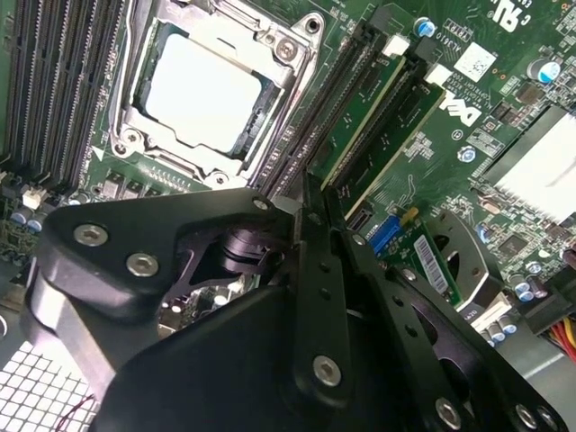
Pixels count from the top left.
Can you measure the surface at [322, 58] to the surface at [426, 187]?
~0.083 meters
Camera-to-surface at [426, 187] range?
Maybe 0.182 meters.
Determine the distance from the surface at [419, 72] to the surface at [148, 61].
It comes to 0.112 meters.
Quick check: how far is the surface at [504, 373] from the surface at [413, 49]?
My estimate is 0.110 meters.
what depth is the surface at [322, 58] at
I'd say 0.150 meters.
